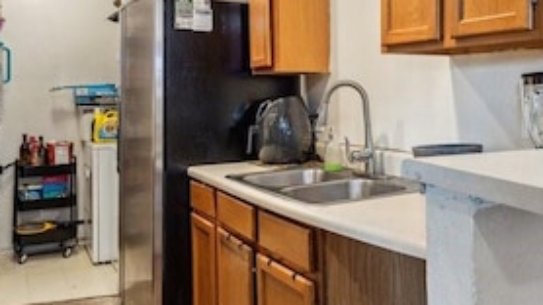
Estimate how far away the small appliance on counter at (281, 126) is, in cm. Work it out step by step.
Opposite edges: (284, 96), (284, 164)
Physical size ≈ 33.0 cm
Apparent size = 164 − 96 = 68 px
Focal length ≈ 550 px
Depth = focal length × physical size / apparent size = 550 × 33.0 / 68 = 266.9 cm
